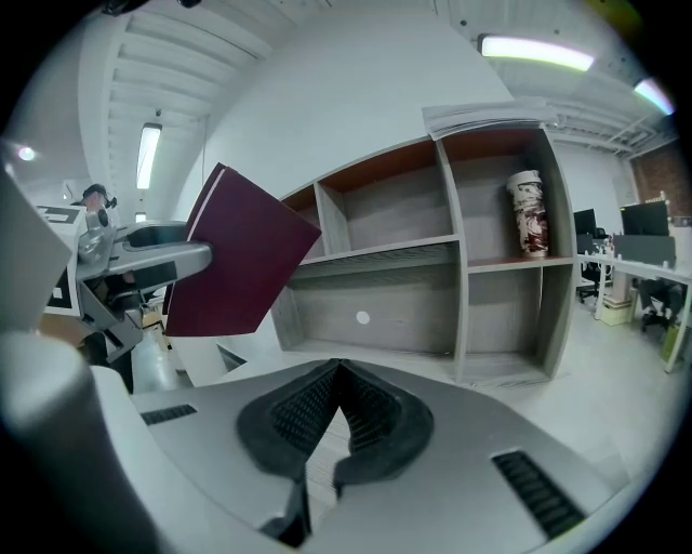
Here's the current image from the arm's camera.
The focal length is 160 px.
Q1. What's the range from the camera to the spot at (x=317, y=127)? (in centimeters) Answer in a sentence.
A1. The range from the camera to the spot at (x=317, y=127) is 48.4 cm.

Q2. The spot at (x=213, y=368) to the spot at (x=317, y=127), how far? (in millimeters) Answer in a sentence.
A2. The segment joining the spot at (x=213, y=368) and the spot at (x=317, y=127) has a length of 1635 mm.

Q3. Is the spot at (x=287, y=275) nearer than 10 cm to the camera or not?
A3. no

